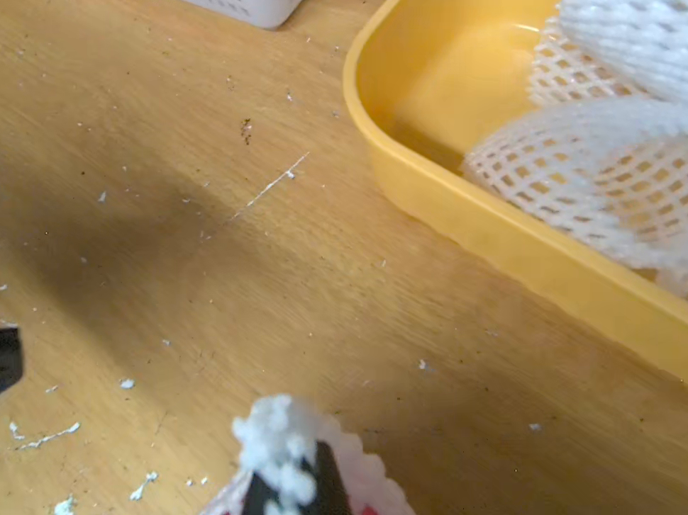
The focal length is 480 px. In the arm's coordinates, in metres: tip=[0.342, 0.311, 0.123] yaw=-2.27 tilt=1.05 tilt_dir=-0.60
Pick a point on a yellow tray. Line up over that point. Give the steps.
Yellow tray: at (440, 58)
Where the gripper would land: (333, 503)
Error right in the image ~ 0.075 m
Error up in the image ~ 0.211 m
Image right, in the arm's axes = (cos(yaw), sin(yaw)) = (cos(-2.27), sin(-2.27)) = (-0.644, -0.765)
Image up, in the arm's axes = (-sin(yaw), cos(yaw)) = (0.765, -0.644)
Move = error right * image right + error up * image up = 0.075 * (-0.644, -0.765) + 0.211 * (0.765, -0.644) = (0.113, -0.193) m
Target = tip + move = (0.342, 0.311) + (0.113, -0.193) = (0.455, 0.118) m
Length of the move = sqrt(0.113**2 + (-0.193)**2) = 0.224 m
Lined up before moving (within 0.02 m)? 0.224 >= 0.02, so no
